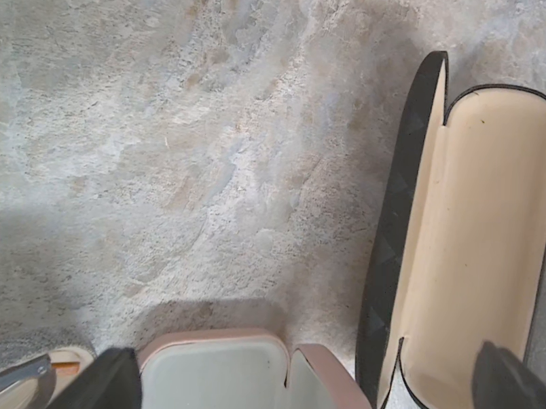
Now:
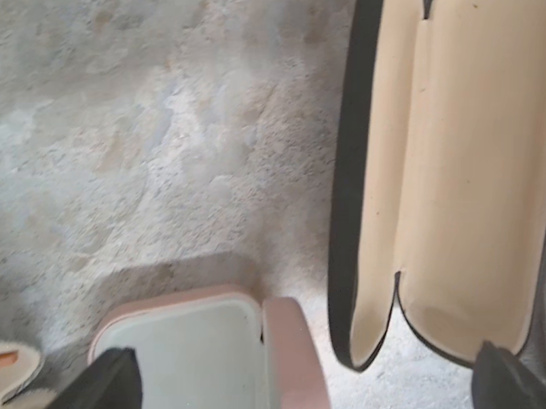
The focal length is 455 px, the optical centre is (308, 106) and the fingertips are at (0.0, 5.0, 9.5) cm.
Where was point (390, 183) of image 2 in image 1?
[409, 255]
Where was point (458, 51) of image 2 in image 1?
[466, 155]
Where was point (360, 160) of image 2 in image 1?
[398, 229]
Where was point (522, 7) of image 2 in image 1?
[521, 130]
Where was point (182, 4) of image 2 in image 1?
[257, 79]
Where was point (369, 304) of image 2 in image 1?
[389, 358]
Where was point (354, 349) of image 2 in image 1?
[379, 394]
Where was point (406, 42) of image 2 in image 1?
[432, 141]
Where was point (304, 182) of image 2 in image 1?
[332, 246]
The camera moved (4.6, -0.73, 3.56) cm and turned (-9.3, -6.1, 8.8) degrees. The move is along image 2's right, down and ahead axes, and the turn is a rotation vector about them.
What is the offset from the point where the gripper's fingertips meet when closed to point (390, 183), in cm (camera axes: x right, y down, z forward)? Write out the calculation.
In image 1: (409, 255)
Lens distortion: small
Without the rotation = (409, 255) rotated by (9.3, 6.1, -8.8) degrees = (473, 160)
Disparity in x = 473 - 390 = 83 px
Pixels from centre = 473 - 308 = 165 px
Depth = (focal length * move right - pixels from centre * move ahead) / disparity = (455 * 4.6 - 165 * 3.56) / 83 = (2093 - 587.4) / 83 = 1505.6 / 83 = 18.1 cm
Right of the camera: about 3.3 cm
Down from the camera: about 2.9 cm
Offset = (right, down, depth) - fingertips = (3.3, 2.9, 18.1) - (0.0, 5.0, 9.5) = (3.3, -2.1, 8.6) cm
Would closing now pinch that exact spot? no
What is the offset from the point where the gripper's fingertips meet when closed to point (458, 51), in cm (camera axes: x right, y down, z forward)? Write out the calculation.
In image 1: (466, 155)
Lens distortion: small
Without the rotation = (466, 155) rotated by (9.3, 6.1, -8.8) degrees = (523, 52)
Disparity in x = 523 - 458 = 65 px
Pixels from centre = 523 - 308 = 215 px
Depth = (focal length * move right - pixels from centre * move ahead) / disparity = (455 * 4.6 - 215 * 3.56) / 65 = (2093 - 765.4) / 65 = 1327.6 / 65 = 20.4 cm
Right of the camera: about 6.7 cm
Down from the camera: about -2.3 cm
Offset = (right, down, depth) - fingertips = (6.7, -2.3, 20.4) - (0.0, 5.0, 9.5) = (6.7, -7.3, 10.9) cm
Would closing now pinch that exact spot? no
